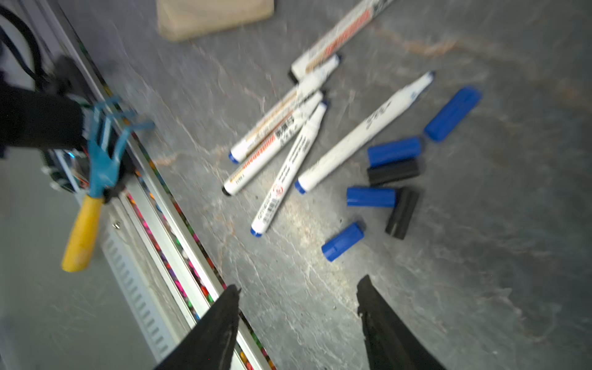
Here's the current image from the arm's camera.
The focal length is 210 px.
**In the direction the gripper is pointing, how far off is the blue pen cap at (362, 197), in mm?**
70 mm

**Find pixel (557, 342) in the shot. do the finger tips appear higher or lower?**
higher

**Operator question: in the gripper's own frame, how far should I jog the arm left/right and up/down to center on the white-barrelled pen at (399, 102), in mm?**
right: 71 mm, then up: 67 mm

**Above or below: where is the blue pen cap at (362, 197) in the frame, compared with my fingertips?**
above

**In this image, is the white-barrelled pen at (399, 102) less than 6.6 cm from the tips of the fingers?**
no

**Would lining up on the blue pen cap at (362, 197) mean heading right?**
yes

